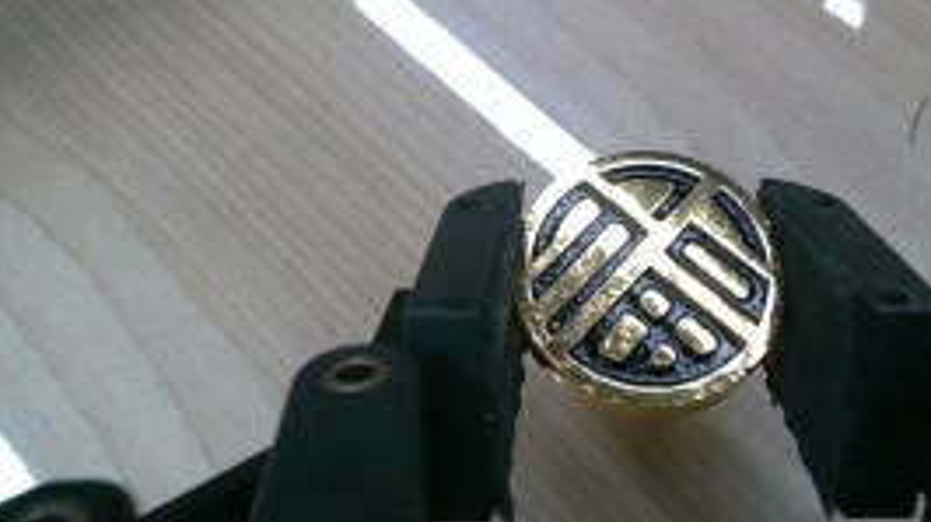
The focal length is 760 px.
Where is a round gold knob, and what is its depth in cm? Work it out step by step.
Location: (649, 289)
Edges: (649, 152), (649, 411)
Span in pixels = 411 - 152 = 259 px
Actual span: about 3.3 cm
Distance from the camera = focal length * actual span / span in pixels = 760 * 3.3 / 259 = 9.7 cm
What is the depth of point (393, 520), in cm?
5.2
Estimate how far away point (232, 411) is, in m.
0.127
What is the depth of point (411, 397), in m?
0.065
